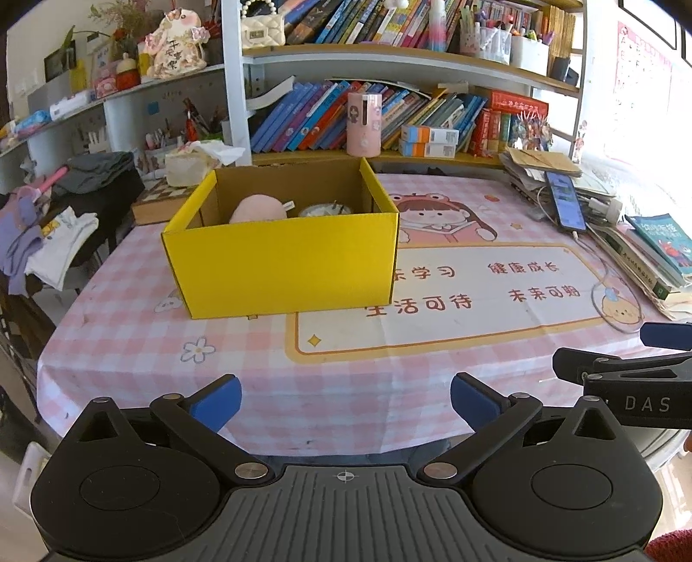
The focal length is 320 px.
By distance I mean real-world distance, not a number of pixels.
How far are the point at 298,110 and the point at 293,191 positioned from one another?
0.40 m

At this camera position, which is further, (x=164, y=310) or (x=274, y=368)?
(x=164, y=310)

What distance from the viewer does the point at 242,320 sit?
0.35 metres

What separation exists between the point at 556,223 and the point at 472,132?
0.40 meters

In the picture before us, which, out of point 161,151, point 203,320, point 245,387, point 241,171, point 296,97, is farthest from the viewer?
point 161,151

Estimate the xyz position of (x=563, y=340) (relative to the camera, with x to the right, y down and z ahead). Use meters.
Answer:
(0.263, 0.052, 0.328)

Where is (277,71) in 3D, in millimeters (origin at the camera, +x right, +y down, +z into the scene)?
(-213, -690, 790)

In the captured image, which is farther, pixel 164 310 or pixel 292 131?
pixel 292 131

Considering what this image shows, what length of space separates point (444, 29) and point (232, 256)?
0.76 m

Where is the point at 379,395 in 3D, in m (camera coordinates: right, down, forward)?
(0.032, 0.098, 0.315)

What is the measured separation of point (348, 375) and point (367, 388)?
2.5 cm

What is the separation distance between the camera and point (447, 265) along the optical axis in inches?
17.49

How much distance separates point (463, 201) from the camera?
63.5cm

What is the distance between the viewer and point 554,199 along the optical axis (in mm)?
559

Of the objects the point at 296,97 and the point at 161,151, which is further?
the point at 161,151

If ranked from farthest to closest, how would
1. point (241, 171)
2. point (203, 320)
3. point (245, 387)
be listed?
point (241, 171), point (203, 320), point (245, 387)

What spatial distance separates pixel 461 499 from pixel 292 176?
0.48m

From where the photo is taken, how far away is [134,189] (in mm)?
712

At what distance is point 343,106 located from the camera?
2.362 feet

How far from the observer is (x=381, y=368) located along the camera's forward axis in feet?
1.01

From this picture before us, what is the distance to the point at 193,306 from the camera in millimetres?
336

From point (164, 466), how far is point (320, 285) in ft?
0.95

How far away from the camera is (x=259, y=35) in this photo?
0.53 meters
